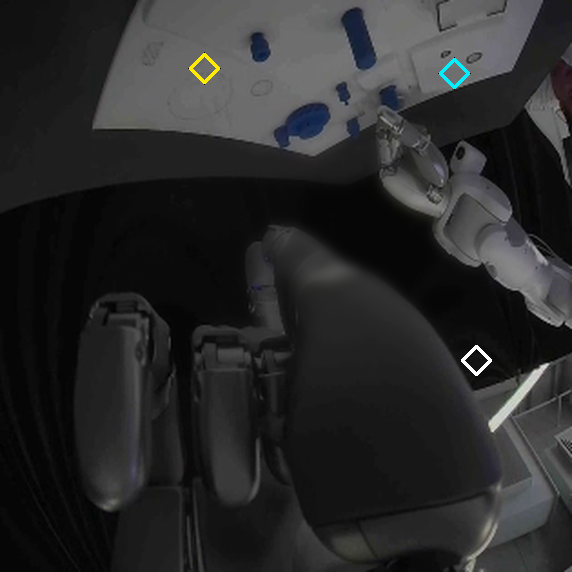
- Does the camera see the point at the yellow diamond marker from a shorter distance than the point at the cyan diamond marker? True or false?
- True
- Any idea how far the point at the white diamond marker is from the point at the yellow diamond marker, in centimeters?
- 143.4 cm
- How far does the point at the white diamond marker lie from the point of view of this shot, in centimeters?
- 100.6 cm
